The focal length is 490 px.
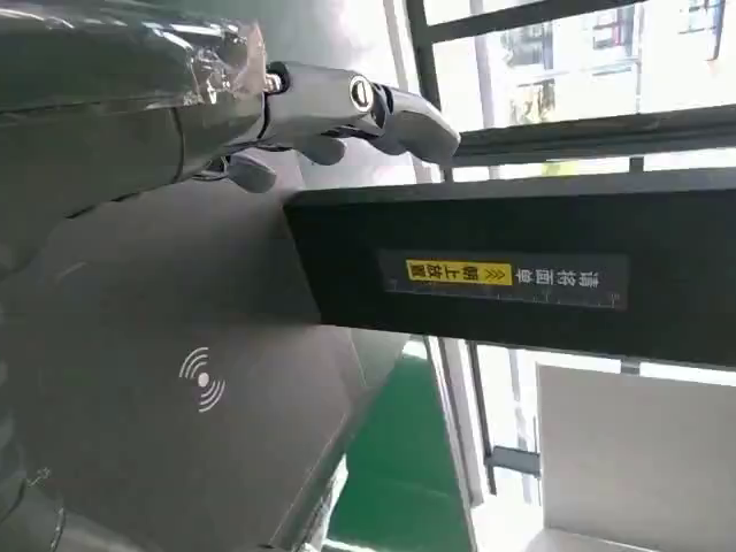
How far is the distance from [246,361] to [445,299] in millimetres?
185

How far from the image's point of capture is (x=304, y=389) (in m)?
0.52

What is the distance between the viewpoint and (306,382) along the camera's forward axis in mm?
523

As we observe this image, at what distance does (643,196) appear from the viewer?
0.32m

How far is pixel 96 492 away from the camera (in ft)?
0.98

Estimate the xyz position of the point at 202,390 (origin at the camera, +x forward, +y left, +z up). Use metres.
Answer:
(0.385, 0.132, -0.092)

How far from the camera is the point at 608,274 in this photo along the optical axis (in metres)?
0.36

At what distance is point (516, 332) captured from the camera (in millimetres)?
422

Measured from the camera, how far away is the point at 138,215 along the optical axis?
0.33 metres

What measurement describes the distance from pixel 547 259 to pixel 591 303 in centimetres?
4.7

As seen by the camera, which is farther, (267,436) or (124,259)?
(267,436)

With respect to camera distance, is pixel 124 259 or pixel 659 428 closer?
pixel 124 259

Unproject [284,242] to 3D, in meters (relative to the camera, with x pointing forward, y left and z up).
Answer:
(0.476, 0.082, 0.033)

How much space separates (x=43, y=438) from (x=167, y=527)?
0.426 feet

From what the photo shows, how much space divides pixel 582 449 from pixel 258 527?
2.83m

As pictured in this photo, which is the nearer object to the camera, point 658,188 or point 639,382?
point 658,188

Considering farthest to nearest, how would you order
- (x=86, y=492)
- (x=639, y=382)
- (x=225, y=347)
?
1. (x=639, y=382)
2. (x=225, y=347)
3. (x=86, y=492)

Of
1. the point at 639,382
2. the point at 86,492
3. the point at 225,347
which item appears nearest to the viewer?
the point at 86,492

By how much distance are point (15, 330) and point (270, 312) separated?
0.763 ft

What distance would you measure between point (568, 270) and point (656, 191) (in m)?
0.08

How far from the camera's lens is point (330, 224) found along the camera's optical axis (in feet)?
1.48

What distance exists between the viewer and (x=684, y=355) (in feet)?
1.21

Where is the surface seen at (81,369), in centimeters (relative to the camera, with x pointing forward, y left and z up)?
(28.9, 17.6, -5.7)
